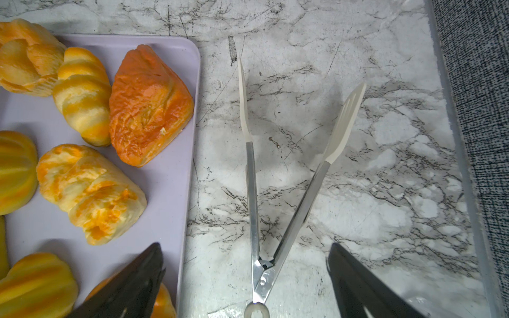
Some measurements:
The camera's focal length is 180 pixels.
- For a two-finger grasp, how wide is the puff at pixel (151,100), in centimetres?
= 10.1
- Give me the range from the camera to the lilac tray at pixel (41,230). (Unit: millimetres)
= 215
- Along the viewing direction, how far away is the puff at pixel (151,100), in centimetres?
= 19.9
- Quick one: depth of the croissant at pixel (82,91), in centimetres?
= 20.8
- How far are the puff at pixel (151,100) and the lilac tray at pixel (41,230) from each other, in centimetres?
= 20.2
